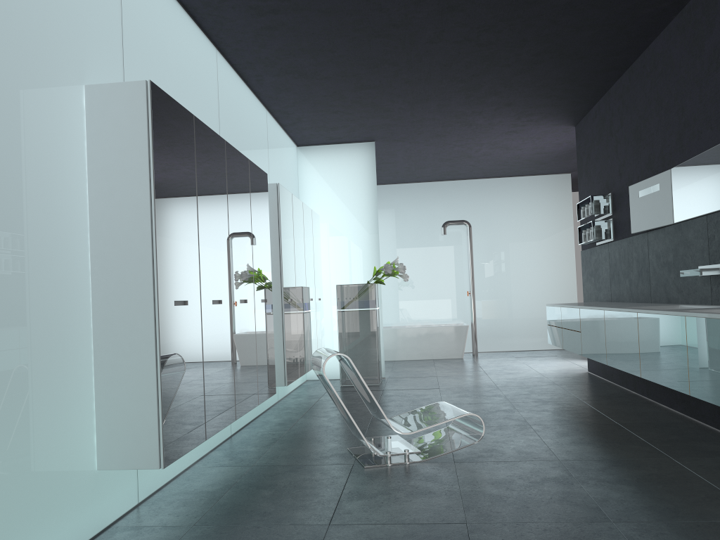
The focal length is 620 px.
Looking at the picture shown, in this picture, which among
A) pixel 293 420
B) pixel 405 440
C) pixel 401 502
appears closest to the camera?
pixel 401 502

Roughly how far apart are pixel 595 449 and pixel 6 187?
441 centimetres

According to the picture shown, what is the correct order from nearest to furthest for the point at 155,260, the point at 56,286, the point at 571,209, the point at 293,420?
the point at 56,286, the point at 155,260, the point at 293,420, the point at 571,209

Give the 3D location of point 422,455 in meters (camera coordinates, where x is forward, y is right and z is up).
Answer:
(4.86, 0.49, -1.34)

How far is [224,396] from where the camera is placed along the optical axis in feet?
15.2

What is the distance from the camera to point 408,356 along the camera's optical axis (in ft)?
40.9

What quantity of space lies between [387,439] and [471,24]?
12.7ft

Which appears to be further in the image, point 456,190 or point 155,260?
point 456,190

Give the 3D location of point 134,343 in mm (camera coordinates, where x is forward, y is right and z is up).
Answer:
(3541, -1280, -340)

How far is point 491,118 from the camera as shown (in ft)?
29.5

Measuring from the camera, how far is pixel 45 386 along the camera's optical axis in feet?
10.2

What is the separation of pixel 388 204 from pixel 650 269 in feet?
25.0

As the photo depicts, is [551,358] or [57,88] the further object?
[551,358]

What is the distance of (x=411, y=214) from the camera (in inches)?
540

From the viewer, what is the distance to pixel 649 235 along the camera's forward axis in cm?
672

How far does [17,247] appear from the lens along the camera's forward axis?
294cm

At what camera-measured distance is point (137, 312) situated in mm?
3543

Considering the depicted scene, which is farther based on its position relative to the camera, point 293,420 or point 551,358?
point 551,358

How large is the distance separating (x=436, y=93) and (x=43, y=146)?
5505mm

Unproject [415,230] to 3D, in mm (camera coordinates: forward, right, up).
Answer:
(13694, 1228, 1156)

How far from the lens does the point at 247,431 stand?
20.4ft

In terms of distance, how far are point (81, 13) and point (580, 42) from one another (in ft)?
15.9

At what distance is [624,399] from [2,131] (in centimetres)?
656
